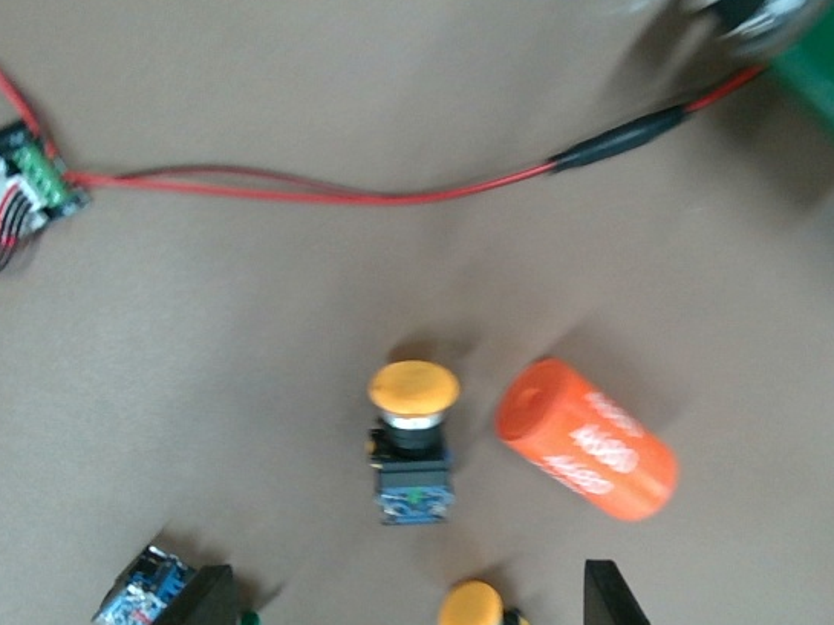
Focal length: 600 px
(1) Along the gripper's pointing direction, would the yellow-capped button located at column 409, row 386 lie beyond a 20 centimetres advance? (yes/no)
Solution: no
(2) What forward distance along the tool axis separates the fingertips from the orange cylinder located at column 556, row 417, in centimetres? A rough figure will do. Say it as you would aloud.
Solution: nine centimetres
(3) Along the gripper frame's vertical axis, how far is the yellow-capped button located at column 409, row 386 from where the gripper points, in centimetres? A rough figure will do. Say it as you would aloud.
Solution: four centimetres up
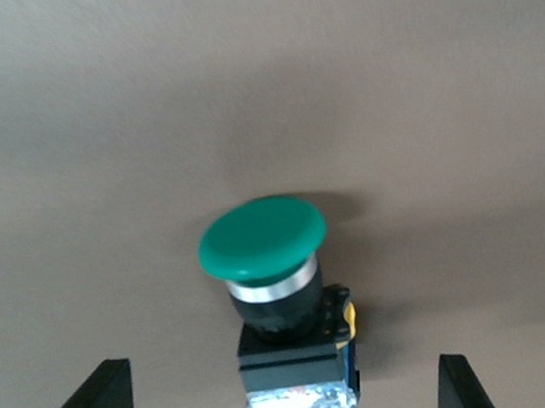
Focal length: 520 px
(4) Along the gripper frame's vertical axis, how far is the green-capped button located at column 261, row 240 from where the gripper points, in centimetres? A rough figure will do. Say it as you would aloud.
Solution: four centimetres up
